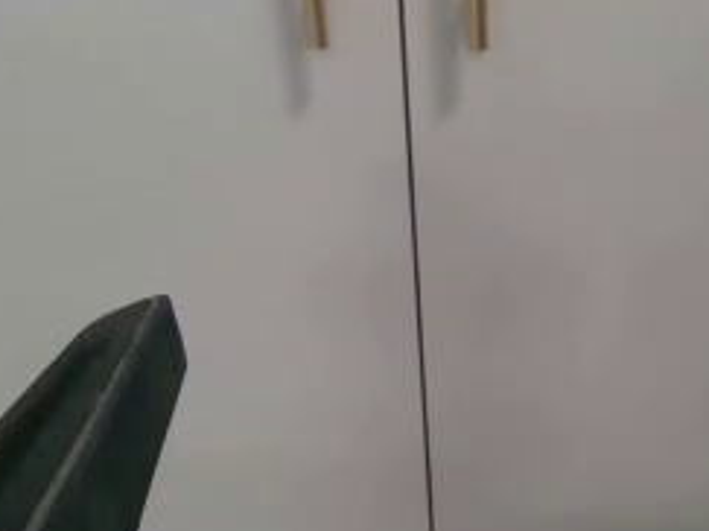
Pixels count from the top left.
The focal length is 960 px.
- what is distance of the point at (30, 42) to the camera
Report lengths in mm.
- About 537 mm
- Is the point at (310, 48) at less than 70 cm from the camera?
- Yes
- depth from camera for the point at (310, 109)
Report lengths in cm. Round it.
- About 54 cm
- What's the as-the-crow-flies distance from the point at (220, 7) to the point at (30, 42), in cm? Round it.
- About 11 cm
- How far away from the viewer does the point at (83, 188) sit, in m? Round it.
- About 0.58 m
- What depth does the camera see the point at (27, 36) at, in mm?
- About 535 mm
